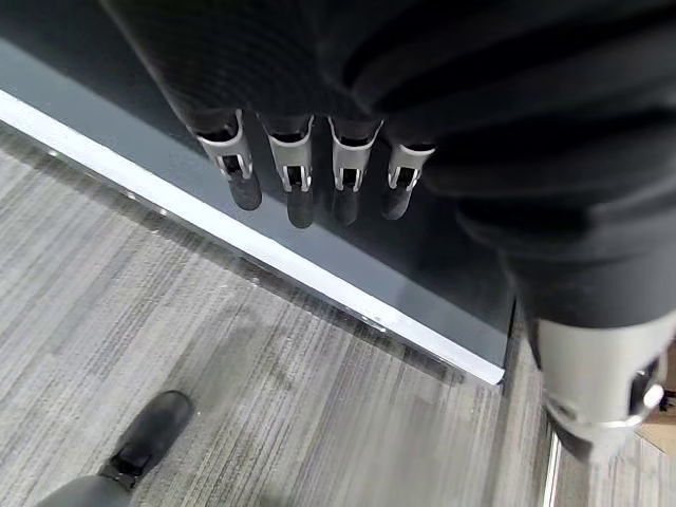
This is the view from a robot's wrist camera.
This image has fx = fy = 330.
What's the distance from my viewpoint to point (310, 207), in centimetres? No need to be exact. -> 19 centimetres
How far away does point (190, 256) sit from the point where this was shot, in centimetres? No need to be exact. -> 54 centimetres
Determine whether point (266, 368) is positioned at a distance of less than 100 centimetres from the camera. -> Yes
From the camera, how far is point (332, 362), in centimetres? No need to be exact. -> 56 centimetres
